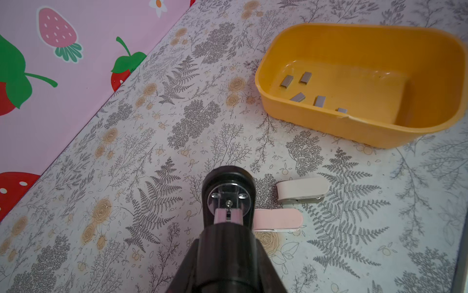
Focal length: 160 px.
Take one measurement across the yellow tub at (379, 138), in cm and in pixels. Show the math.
True span ≈ 17.2 cm
Edge pixels: (359, 142), (363, 25)
Apparent span = √((363 − 359)² + (142 − 25)²) = 117 px
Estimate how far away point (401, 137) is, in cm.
19.3
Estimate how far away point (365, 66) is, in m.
0.289
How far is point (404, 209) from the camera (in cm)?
20.6
